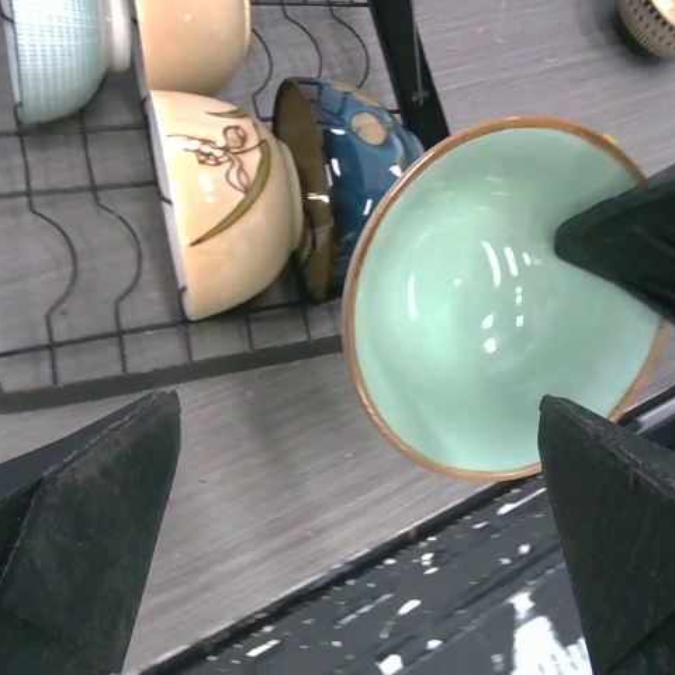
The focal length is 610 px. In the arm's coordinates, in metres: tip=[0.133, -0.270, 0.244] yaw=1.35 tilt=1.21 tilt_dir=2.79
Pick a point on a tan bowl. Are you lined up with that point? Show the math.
Tan bowl: pixel (228, 169)
Going straight down, the gripper lands at: (232, 485)
Error right in the image: about -0.027 m
Error up in the image: about 0.128 m
Image right, in the arm's axes = (cos(yaw), sin(yaw)) = (cos(1.35), sin(1.35)) = (0.219, 0.976)
Image up, in the arm's axes = (-sin(yaw), cos(yaw)) = (-0.976, 0.219)
Move = error right * image right + error up * image up = -0.027 * (0.219, 0.976) + 0.128 * (-0.976, 0.219) = (-0.131, 0.002) m
Target = tip + move = (0.133, -0.270) + (-0.131, 0.002) = (0.002, -0.268) m
Length of the move = sqrt((-0.131)^2 + 0.002^2) = 0.131 m
Lined up (within 0.02 m)? 0.131 >= 0.02, so no
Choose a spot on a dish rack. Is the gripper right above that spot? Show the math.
Dish rack: pixel (71, 331)
Going straight down, the gripper lands at: (232, 485)
Error right in the image: about -0.099 m
Error up in the image: about 0.083 m
Image right, in the arm's axes = (cos(yaw), sin(yaw)) = (cos(1.35), sin(1.35)) = (0.219, 0.976)
Image up, in the arm's axes = (-sin(yaw), cos(yaw)) = (-0.976, 0.219)
Move = error right * image right + error up * image up = -0.099 * (0.219, 0.976) + 0.083 * (-0.976, 0.219) = (-0.103, -0.078) m
Target = tip + move = (0.133, -0.270) + (-0.103, -0.078) = (0.030, -0.348) m
Length of the move = sqrt((-0.103)^2 + (-0.078)^2) = 0.129 m
Lined up (within 0.02 m)? 0.129 >= 0.02, so no
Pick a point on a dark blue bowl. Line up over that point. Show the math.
Dark blue bowl: pixel (352, 146)
Going straight down, the gripper lands at: (232, 485)
Error right in the image: about 0.027 m
Error up in the image: about 0.145 m
Image right, in the arm's axes = (cos(yaw), sin(yaw)) = (cos(1.35), sin(1.35)) = (0.219, 0.976)
Image up, in the arm's axes = (-sin(yaw), cos(yaw)) = (-0.976, 0.219)
Move = error right * image right + error up * image up = 0.027 * (0.219, 0.976) + 0.145 * (-0.976, 0.219) = (-0.136, 0.058) m
Target = tip + move = (0.133, -0.270) + (-0.136, 0.058) = (-0.003, -0.212) m
Length of the move = sqrt((-0.136)^2 + 0.058^2) = 0.148 m
Lined up before the move (within 0.02 m)? 0.148 >= 0.02, so no
